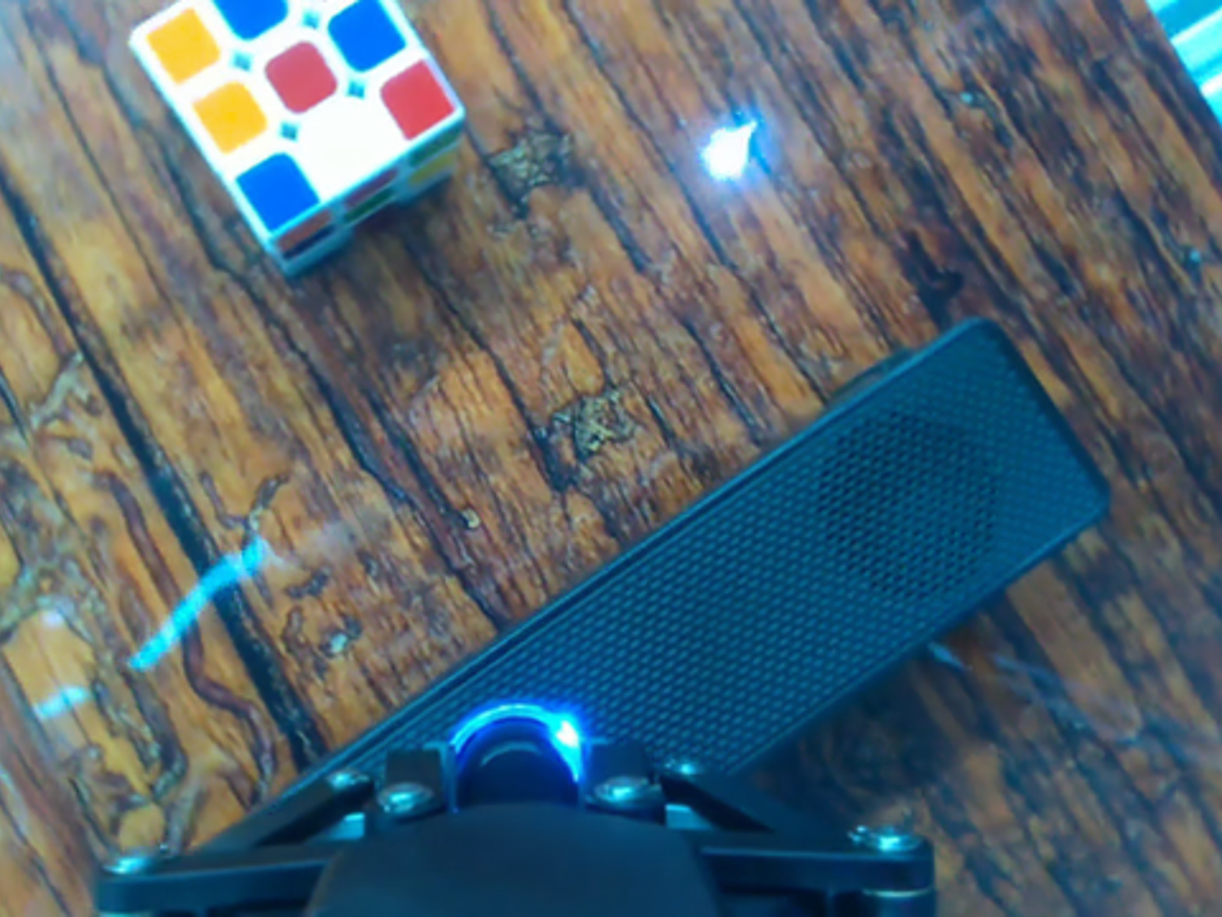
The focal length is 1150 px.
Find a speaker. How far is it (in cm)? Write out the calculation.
Location: (836, 559)
Edge pixels: (648, 538), (790, 736)
Span in pixels = sqrt((790 - 648)^2 + (736 - 538)^2) = 244 px
Actual span: about 5.7 cm
Depth = focal length * actual span / span in pixels = 1150 * 5.7 / 244 = 26.9 cm
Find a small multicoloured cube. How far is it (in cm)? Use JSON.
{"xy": [304, 85], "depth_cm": 26.6}
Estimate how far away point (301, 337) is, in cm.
32.2
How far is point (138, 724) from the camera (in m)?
0.317
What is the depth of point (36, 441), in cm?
31.4
